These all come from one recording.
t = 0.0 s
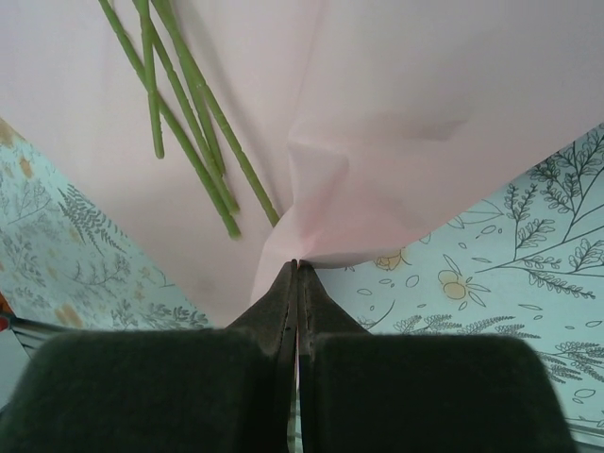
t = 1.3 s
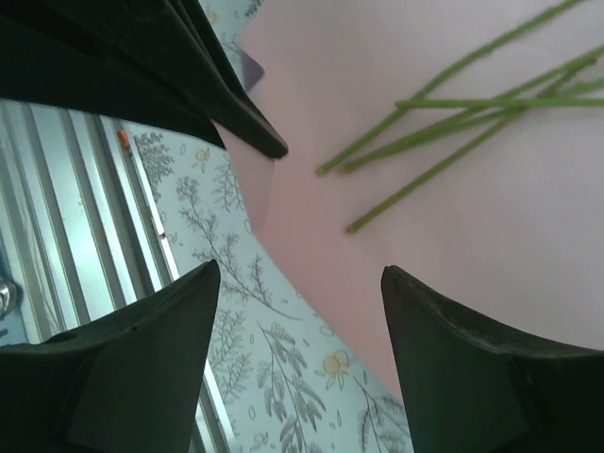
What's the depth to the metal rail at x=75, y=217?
27.6 cm.
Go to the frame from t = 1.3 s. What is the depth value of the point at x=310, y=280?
24.6 cm.
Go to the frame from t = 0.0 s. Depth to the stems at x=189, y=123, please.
22.5 cm.
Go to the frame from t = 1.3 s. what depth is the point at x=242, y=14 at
27.7 cm.
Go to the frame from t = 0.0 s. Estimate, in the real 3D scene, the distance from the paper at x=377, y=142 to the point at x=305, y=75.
4.8 cm.
